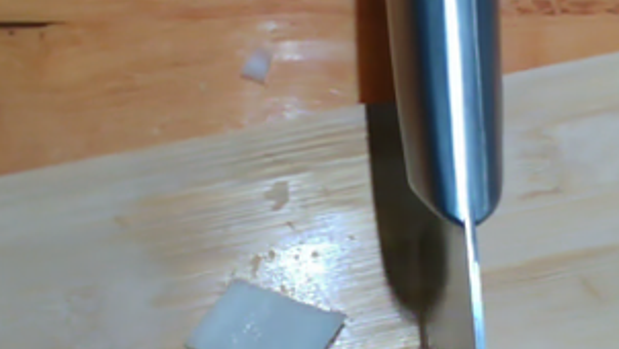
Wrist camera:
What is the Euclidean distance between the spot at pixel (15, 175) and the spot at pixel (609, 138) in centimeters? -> 16.8 cm
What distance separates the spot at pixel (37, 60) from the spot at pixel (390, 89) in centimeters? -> 10.8 cm
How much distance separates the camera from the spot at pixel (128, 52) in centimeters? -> 28.6 cm
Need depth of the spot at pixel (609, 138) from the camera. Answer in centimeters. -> 26.4 cm
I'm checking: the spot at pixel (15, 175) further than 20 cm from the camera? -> yes
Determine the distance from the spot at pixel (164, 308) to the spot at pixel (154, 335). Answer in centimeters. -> 0.8 cm
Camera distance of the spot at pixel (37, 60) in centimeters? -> 28.5 cm
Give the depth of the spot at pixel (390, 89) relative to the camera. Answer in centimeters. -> 28.3 cm
